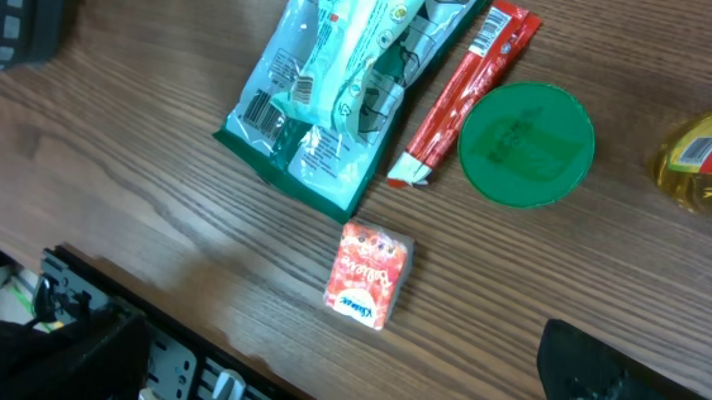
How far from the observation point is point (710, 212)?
196mm

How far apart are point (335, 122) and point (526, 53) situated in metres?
0.141

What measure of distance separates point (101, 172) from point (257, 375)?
275mm

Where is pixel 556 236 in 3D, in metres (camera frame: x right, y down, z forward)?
(0.140, 0.025, 0.291)

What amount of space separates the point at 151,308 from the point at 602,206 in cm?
42.7

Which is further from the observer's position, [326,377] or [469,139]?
[326,377]

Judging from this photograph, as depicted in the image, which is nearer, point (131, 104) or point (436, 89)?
point (436, 89)

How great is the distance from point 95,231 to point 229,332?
202 mm

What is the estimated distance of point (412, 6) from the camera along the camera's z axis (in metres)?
0.273

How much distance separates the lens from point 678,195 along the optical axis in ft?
0.723

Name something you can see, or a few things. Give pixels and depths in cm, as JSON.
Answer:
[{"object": "yellow bottle", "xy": [708, 158], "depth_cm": 19.5}, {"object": "small red tissue pack", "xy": [370, 276], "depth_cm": 31.8}, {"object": "round green plastic lid", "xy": [527, 143], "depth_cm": 21.2}, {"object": "slim red stick sachet", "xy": [464, 91], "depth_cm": 28.8}, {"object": "teal foil pouch", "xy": [347, 70], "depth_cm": 27.7}]

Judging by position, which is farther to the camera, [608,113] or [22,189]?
[22,189]

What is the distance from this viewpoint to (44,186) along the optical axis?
477 mm

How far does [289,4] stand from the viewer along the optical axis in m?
0.318

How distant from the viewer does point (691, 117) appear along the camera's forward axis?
0.255m

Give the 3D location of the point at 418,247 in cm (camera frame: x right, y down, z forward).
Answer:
(4.9, 3.7, 32.6)

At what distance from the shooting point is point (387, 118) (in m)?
0.302

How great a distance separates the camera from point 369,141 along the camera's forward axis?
31.0 centimetres
